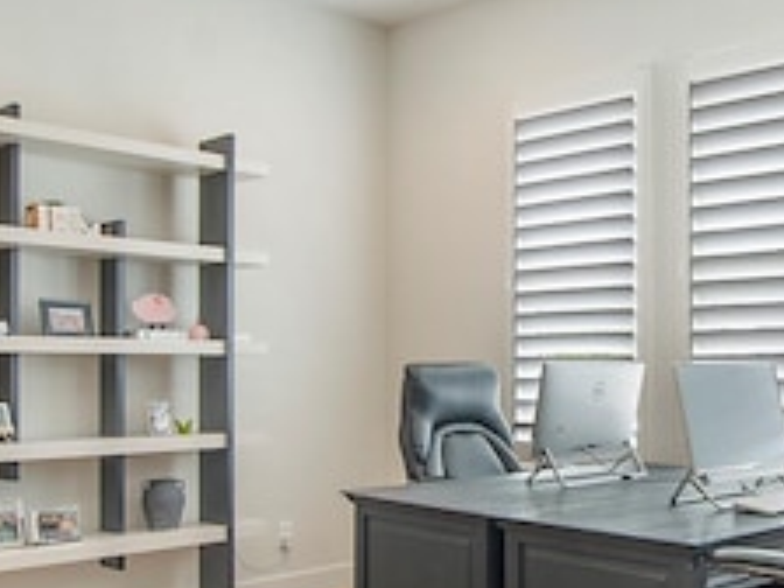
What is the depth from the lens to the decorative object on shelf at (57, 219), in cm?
409.8
